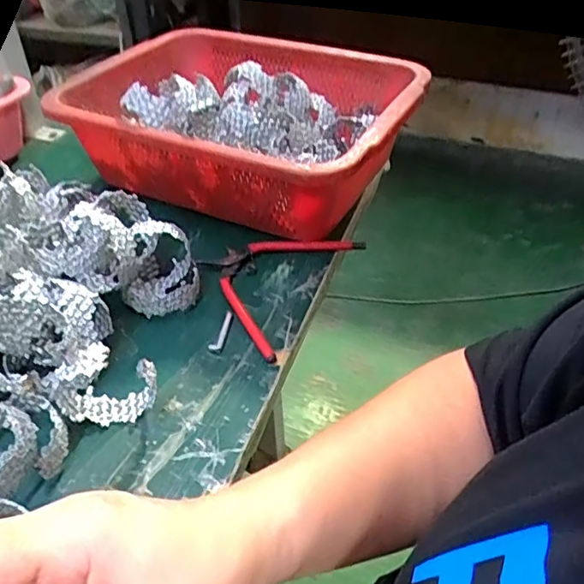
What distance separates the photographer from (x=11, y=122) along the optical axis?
60.8 centimetres

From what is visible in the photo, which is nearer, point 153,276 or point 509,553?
point 509,553

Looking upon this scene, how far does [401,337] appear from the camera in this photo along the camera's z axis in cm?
137.5

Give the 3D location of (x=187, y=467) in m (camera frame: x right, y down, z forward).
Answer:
(-0.066, 0.112, 0.353)

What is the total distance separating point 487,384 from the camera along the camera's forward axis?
0.30 metres

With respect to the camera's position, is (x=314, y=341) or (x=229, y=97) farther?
(x=314, y=341)

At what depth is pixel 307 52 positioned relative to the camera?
600 millimetres

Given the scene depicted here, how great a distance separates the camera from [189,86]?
54.5 cm

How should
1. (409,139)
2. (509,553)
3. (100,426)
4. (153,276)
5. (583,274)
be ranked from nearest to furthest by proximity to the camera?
(509,553)
(100,426)
(153,276)
(583,274)
(409,139)

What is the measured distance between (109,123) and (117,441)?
0.937ft

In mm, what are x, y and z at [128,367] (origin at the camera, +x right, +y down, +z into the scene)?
(-123, 57, 415)

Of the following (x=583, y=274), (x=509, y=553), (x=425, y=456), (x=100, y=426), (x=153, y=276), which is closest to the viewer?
(x=509, y=553)

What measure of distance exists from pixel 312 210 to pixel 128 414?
0.22 m

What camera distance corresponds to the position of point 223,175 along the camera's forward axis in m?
0.48

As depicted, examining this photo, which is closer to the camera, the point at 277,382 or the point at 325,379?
the point at 277,382

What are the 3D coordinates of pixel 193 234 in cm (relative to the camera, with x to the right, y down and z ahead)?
(-9.3, -5.5, 52.4)

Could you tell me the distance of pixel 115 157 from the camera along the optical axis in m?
0.54

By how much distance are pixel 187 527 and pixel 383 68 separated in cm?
46.8

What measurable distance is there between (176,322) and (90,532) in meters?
0.27

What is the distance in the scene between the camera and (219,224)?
0.54m

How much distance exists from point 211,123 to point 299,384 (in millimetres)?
856

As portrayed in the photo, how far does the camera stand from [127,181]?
0.56 metres

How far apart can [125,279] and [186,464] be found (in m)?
0.15
